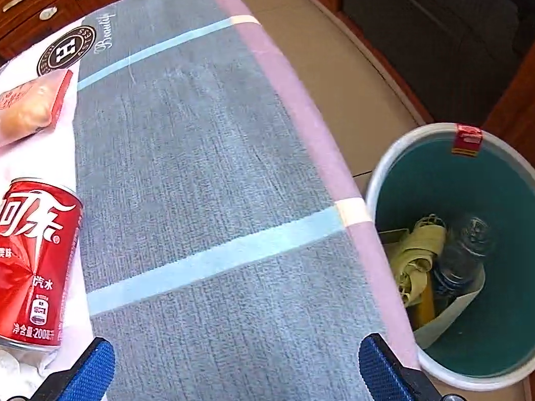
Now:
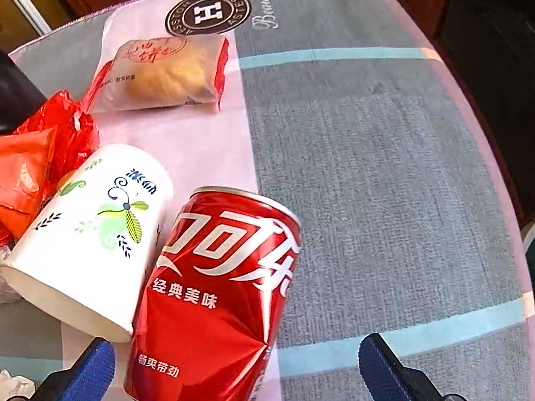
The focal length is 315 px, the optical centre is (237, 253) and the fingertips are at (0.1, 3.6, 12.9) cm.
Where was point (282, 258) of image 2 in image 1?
[45, 214]
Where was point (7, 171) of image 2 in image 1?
out of view
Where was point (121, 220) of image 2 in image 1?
out of view
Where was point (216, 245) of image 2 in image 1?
[7, 216]
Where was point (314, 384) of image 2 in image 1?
[113, 319]
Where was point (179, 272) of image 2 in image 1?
out of view
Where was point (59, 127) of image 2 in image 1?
out of view
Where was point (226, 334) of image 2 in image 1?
[13, 272]
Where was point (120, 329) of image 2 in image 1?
out of view
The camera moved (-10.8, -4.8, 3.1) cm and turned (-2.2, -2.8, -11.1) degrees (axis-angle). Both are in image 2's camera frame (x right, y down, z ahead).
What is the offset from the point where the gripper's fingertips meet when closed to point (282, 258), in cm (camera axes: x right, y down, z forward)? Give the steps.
In image 1: (45, 214)
Lens distortion: too large to triangulate
Depth by eye: about 12.0 cm
Right of the camera = (x - centre x) * depth / focal length = (282 - 237) * 12.0 / 315 = 1.7 cm
Down from the camera = (y - centre y) * depth / focal length = (258 - 253) * 12.0 / 315 = 0.2 cm
Offset = (right, down, depth) - fingertips = (1.7, 0.2, 12.0) - (0.1, 3.6, 12.9) = (1.6, -3.4, -0.9) cm
Between the fingers? no
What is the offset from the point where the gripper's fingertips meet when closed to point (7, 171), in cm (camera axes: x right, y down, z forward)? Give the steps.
In image 1: out of view, so can't triangulate
Depth by eye: about 16.5 cm
Right of the camera: about -15.5 cm
Down from the camera: about -5.5 cm
Offset = (right, down, depth) - fingertips = (-15.5, -5.5, 16.5) - (0.1, 3.6, 12.9) = (-15.6, -9.1, 3.6) cm
Between the fingers? no
